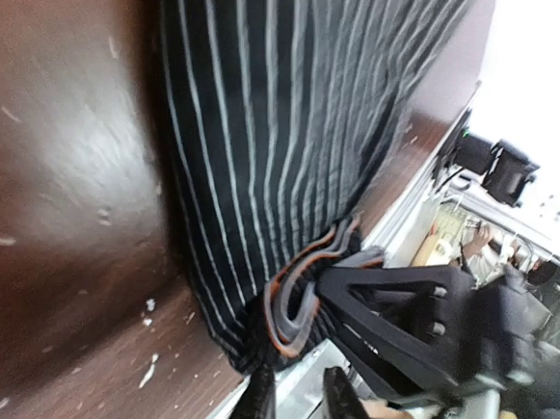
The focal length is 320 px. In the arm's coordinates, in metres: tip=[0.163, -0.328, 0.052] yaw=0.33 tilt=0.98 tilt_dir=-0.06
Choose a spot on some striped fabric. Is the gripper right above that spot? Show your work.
Striped fabric: pixel (295, 69)
Going straight down, the gripper lands at: (215, 316)
Offset right in the picture ≈ 0.046 m
Offset up in the picture ≈ 0.074 m
Picture right, in the arm's axes = (cos(yaw), sin(yaw)) = (cos(0.33), sin(0.33)) = (0.946, 0.324)
Picture up, in the arm's axes = (-sin(yaw), cos(yaw)) = (-0.324, 0.946)
Move = offset right × picture right + offset up × picture up = 0.046 × (0.946, 0.324) + 0.074 × (-0.324, 0.946) = (0.020, 0.085) m
Target = tip + move = (0.163, -0.328) + (0.020, 0.085) = (0.183, -0.243) m
Distance to move = √(0.020² + 0.085²) = 0.087 m
Lined up (within 0.02 m)? 0.087 ≥ 0.02, so no
